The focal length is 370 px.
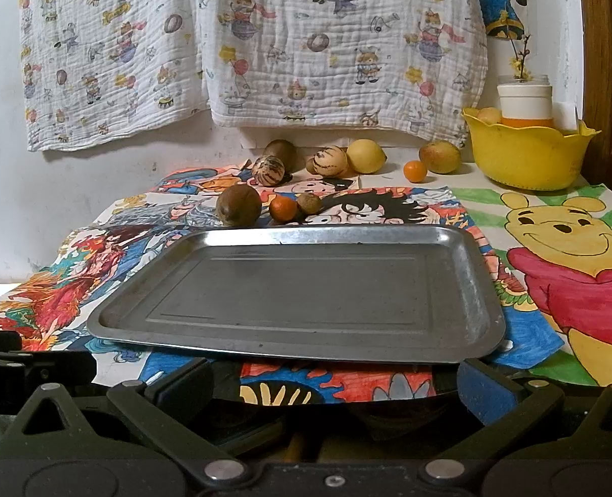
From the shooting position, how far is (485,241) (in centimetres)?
32.5

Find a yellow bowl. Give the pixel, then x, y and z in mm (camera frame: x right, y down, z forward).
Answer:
[528,161], at (290, -120, 426)

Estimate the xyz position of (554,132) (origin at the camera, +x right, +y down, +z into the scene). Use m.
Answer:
(0.305, -0.151, 0.379)

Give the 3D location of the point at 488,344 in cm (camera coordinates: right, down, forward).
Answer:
(10.1, 5.3, 18.7)

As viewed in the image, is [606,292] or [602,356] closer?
[602,356]

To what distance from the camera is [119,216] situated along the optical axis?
0.508 metres

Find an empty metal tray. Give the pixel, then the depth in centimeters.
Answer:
[291,347], 21.9 centimeters

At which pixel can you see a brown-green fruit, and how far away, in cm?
(238, 204), 40.5 cm

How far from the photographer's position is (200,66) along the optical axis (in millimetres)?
608

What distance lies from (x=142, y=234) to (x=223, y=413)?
0.310m

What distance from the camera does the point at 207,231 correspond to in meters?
0.416

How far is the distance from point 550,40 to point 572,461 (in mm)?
711

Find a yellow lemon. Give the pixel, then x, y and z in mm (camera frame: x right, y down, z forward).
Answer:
(365, 156), at (93, -147, 580)

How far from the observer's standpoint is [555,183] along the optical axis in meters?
0.431

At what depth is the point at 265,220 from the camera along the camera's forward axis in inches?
18.14

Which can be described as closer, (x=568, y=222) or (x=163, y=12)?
(x=568, y=222)

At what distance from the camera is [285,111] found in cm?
60.0

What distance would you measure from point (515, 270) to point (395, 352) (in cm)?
15.8

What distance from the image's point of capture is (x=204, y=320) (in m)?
0.281

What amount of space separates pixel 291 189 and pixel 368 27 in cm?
29.8

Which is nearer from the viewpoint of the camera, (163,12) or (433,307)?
(433,307)
